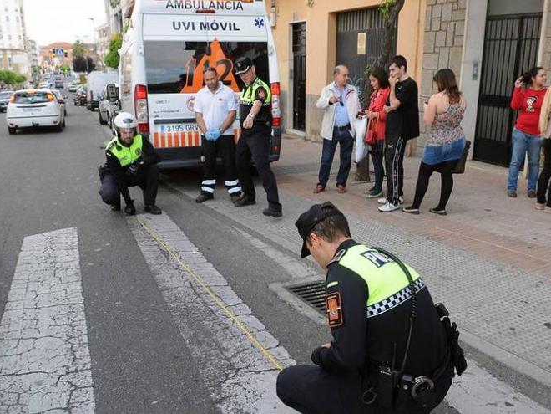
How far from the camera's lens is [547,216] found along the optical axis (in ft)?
22.2

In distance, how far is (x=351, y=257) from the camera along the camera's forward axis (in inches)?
86.1

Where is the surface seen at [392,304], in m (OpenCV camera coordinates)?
(0.43, 0.36, 2.09)

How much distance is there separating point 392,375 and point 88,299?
3175mm

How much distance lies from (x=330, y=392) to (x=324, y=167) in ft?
20.1

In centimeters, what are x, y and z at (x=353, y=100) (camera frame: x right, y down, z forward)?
(108, -147, 796)

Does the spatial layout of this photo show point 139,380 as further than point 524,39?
No

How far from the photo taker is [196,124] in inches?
336

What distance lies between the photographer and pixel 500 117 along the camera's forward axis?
9.91 m

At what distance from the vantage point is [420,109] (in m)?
10.9

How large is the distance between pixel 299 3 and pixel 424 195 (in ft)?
32.6

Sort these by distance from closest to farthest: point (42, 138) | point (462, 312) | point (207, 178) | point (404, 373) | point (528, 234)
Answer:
point (404, 373), point (462, 312), point (528, 234), point (207, 178), point (42, 138)

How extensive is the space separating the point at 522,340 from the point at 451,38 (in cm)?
769

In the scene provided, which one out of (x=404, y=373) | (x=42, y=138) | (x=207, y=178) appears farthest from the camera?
(x=42, y=138)

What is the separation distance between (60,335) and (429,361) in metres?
2.77

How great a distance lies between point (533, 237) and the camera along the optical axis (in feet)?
19.7

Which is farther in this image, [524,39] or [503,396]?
[524,39]

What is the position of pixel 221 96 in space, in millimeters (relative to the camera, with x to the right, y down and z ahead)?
(-734, -1502, 7828)

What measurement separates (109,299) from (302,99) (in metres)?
12.8

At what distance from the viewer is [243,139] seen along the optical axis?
23.9ft

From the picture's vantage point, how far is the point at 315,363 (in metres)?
2.36

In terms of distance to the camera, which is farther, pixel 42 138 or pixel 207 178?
pixel 42 138

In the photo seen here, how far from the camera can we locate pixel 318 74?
49.1 ft
